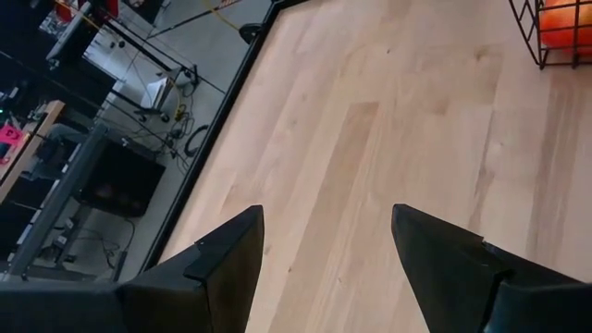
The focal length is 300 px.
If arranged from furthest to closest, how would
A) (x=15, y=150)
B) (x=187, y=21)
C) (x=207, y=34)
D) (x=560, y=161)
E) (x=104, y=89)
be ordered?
(x=187, y=21) → (x=207, y=34) → (x=104, y=89) → (x=15, y=150) → (x=560, y=161)

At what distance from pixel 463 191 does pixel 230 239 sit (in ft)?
0.976

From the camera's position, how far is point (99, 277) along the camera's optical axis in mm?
2501

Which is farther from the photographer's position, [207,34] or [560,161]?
[207,34]

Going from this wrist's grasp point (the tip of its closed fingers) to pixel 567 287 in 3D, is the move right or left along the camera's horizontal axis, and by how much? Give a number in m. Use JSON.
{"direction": "right", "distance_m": 0.030}

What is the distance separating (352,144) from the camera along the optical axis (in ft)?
1.371

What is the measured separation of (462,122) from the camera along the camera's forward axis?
13.42 inches

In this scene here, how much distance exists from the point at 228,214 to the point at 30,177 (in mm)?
2664

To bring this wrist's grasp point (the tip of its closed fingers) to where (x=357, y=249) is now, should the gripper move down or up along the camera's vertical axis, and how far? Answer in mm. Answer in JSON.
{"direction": "down", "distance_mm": 73}

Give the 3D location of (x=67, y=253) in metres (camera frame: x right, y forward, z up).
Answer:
(-2.120, 2.727, -0.774)

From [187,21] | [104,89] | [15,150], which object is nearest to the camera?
[15,150]

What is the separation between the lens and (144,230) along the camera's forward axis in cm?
238.9

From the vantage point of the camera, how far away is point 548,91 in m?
0.302

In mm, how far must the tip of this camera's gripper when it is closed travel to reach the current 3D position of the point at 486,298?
57

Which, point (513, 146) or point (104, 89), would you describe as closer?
point (513, 146)

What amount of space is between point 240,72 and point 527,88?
530 millimetres

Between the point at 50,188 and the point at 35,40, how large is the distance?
1.225 m

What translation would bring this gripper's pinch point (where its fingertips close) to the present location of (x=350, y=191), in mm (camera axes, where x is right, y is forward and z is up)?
(56, 278, -10)

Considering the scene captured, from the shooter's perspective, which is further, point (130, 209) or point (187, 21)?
point (187, 21)

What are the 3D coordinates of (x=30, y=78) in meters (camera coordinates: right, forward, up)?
(-2.212, 2.454, 0.757)

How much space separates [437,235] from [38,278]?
3213mm

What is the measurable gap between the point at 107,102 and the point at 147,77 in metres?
0.576

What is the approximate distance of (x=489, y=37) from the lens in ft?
1.207

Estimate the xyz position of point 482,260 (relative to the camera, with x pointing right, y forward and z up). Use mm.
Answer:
(40, 64, -19)

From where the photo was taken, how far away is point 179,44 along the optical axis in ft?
12.795

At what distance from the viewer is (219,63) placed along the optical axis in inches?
116.75

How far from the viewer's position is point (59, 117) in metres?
2.281
